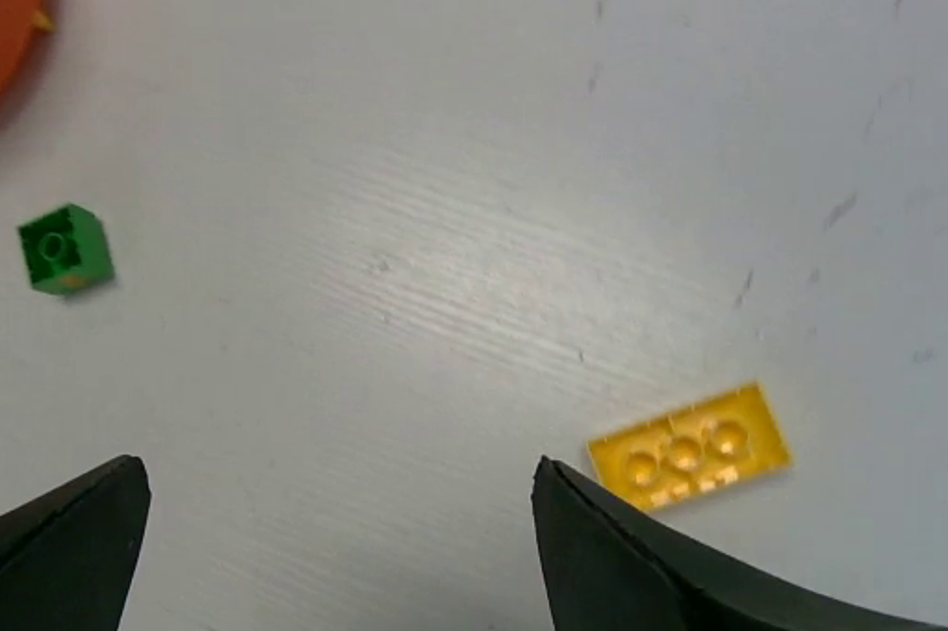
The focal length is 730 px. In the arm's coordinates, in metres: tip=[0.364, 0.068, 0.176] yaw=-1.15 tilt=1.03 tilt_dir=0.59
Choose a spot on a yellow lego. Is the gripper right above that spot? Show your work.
Yellow lego: pixel (692, 450)
Where the gripper would land: (455, 479)
Offset right in the picture: about 0.088 m
Offset up in the picture: about 0.011 m
Picture right, in the arm's axes = (cos(yaw), sin(yaw)) = (cos(-1.15), sin(-1.15)) = (0.408, -0.913)
Picture up, in the arm's axes = (-sin(yaw), cos(yaw)) = (0.913, 0.408)
Move = offset right * picture right + offset up * picture up = 0.088 * (0.408, -0.913) + 0.011 * (0.913, 0.408) = (0.046, -0.076) m
Goal = tip + move = (0.364, 0.068) + (0.046, -0.076) = (0.410, -0.008) m
Length of the move = sqrt(0.046^2 + (-0.076)^2) = 0.089 m
Lined up (within 0.02 m)? 0.089 >= 0.02, so no
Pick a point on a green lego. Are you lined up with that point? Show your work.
Green lego: pixel (65, 249)
Where the gripper would land: (455, 479)
Offset right in the picture: about -0.176 m
Offset up in the picture: about 0.104 m
Picture right, in the arm's axes = (cos(yaw), sin(yaw)) = (cos(-1.15), sin(-1.15)) = (0.408, -0.913)
Picture up, in the arm's axes = (-sin(yaw), cos(yaw)) = (0.913, 0.408)
Move = offset right * picture right + offset up * picture up = -0.176 * (0.408, -0.913) + 0.104 * (0.913, 0.408) = (0.023, 0.203) m
Goal = tip + move = (0.364, 0.068) + (0.023, 0.203) = (0.387, 0.271) m
Length of the move = sqrt(0.023^2 + 0.203^2) = 0.204 m
Lined up (within 0.02 m)? 0.204 >= 0.02, so no
